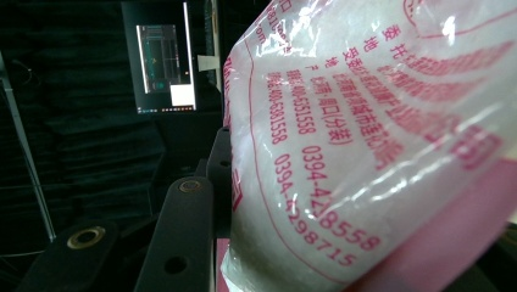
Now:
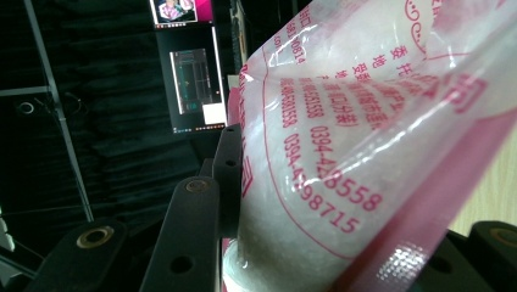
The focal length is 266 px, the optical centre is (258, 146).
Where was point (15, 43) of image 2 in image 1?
out of view
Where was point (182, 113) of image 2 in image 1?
[147, 92]
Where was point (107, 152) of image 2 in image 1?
[63, 130]
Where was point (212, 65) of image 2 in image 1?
[182, 43]
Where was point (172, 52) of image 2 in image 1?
[139, 26]
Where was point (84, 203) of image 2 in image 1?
[34, 184]
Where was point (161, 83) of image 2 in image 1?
[126, 58]
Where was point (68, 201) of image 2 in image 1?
[18, 180]
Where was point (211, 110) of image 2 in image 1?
[179, 91]
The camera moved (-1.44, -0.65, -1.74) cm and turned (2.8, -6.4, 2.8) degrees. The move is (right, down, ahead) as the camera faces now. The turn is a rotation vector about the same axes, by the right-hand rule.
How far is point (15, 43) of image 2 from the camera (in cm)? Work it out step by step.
Same point in image 1: out of view, so can't triangulate
Depth by eye ~ 230.8 cm
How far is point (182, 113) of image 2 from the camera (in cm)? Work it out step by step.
Same point in image 1: (147, 92)
Lens distortion: small
Corrected for the turn = (147, 92) rotated by (-2.8, 6.4, -2.8) degrees = (179, 112)
Disparity in x = 179 - 182 = -3 px, too small to triangulate
Depth by eye ~ 205.9 cm
